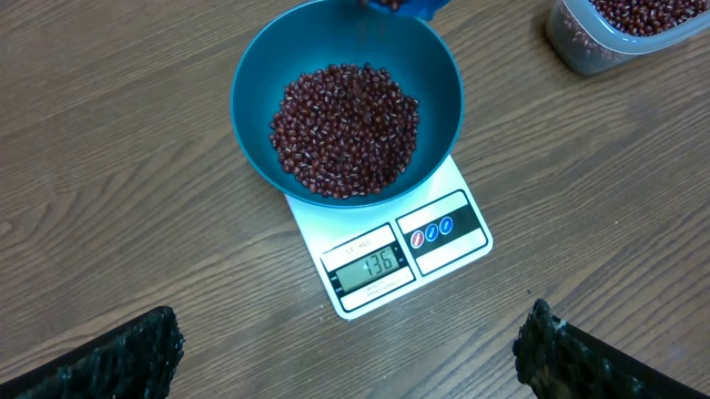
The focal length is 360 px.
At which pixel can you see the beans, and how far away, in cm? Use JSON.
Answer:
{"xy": [346, 129], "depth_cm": 30.2}

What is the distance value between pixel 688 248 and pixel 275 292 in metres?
0.388

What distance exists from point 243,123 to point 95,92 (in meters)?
0.226

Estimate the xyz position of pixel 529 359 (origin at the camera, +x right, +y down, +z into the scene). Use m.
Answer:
(0.047, 0.043, 0.096)

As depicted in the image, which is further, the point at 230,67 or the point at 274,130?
the point at 230,67

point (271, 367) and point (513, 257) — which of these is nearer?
point (271, 367)

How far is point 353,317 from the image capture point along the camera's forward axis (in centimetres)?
30.9

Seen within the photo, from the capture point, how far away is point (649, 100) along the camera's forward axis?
0.372 m

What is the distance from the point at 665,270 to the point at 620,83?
0.195 metres

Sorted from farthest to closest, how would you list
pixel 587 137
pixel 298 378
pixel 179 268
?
pixel 587 137 → pixel 179 268 → pixel 298 378

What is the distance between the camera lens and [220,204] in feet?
1.135

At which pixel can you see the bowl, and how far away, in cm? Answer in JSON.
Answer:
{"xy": [254, 82], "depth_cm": 28.4}

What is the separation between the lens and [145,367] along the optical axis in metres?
0.082

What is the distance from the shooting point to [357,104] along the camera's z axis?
30.8 centimetres

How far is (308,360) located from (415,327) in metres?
0.098

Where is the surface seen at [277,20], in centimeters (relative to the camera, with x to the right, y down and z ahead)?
(-6.0, -13.7, 27.3)

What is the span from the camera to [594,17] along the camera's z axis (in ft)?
1.016

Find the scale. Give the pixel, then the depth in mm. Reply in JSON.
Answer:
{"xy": [450, 239], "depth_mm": 321}

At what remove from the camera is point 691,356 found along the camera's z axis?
12.37 inches

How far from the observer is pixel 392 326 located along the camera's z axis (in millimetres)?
320
